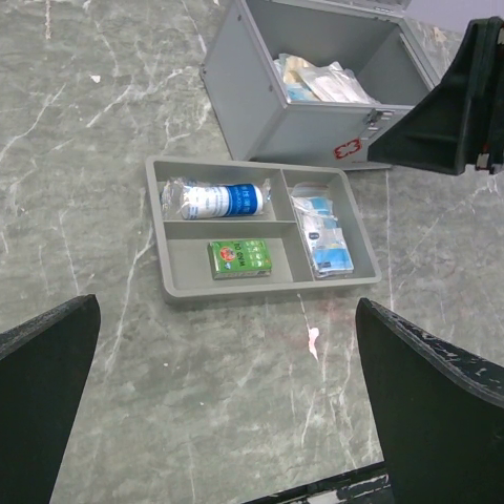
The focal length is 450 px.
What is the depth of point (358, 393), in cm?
44.4
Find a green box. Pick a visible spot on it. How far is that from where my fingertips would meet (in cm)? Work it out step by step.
Where the fingertips would meet: pixel (225, 308), depth ≈ 14.9 cm
Green box: pixel (237, 256), depth ≈ 43.2 cm
Ahead = object depth - fingertip depth = 43.2 - 14.9 = 28.3 cm
Right of the fingertips ≈ 0.0 cm
Down from the fingertips ≈ -1.6 cm
Distance = sqrt(ahead^2 + right^2 + down^2) = sqrt(28.3^2 + 0.0^2 + (-1.6)^2) = 28.3 cm
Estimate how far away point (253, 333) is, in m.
0.427
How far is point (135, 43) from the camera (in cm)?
53.3
